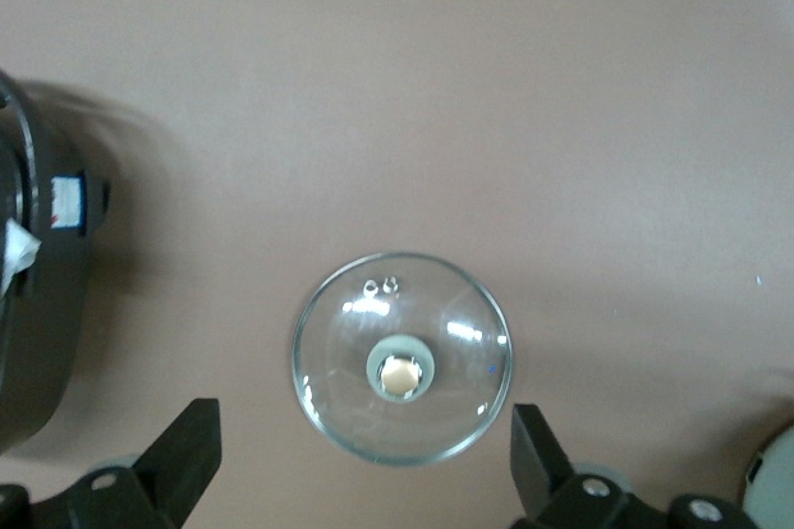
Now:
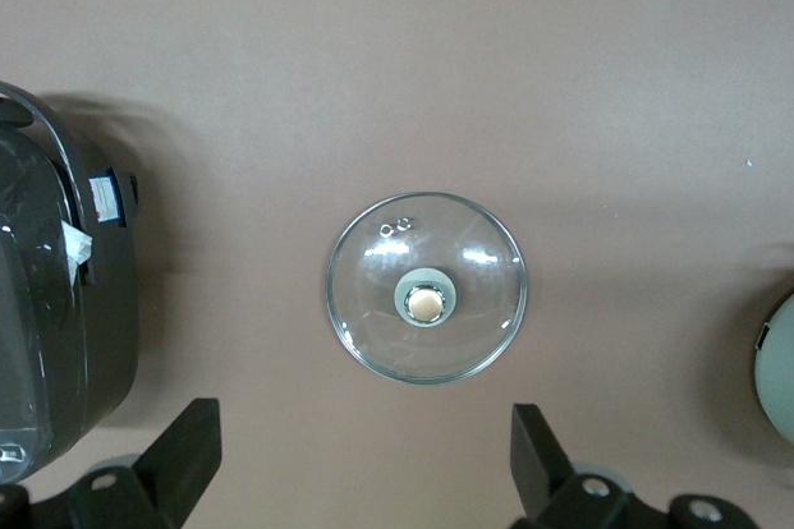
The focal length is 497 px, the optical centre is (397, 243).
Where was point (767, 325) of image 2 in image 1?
[761, 456]
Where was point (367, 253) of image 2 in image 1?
[345, 308]
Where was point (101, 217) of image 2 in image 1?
[57, 222]
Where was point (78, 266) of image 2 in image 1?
[15, 273]
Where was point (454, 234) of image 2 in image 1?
[442, 303]
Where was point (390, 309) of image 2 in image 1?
[359, 373]
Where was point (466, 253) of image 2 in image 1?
[451, 326]
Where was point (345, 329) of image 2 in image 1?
[306, 384]
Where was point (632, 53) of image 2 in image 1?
[653, 147]
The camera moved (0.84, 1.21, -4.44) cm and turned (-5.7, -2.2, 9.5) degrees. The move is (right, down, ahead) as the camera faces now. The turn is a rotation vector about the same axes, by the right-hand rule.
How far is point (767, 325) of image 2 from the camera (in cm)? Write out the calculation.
Same point in image 1: (761, 456)
Lens distortion: small
With the camera's turn undone = (761, 456) rotated by (5.7, 2.2, -9.5) degrees = (806, 342)
Shift in x = 806 − 767 = 39 px
Pixels from centre = 806 − 397 = 409 px
Depth = (focal length × move right − pixels from centre × move ahead) / shift = (497 × 0.84 − 409 × (-4.44)) / 39 = (417.48 − (-1815.96)) / 39 = 2233.44 / 39 = 57.3 cm
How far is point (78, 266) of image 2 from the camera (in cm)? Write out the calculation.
Same point in image 1: (15, 273)
Lens distortion: small
With the camera's turn undone = (15, 273) rotated by (5.7, 2.2, -9.5) degrees = (53, 283)
Shift in x = 53 − 78 = -25 px
Pixels from centre = 53 − 397 = -344 px
Depth = (focal length × move right − pixels from centre × move ahead) / shift = (497 × 0.84 − (-344) × (-4.44)) / (-25) = (417.48 − 1527.36) / (-25) = -1109.88 / (-25) = 44.4 cm
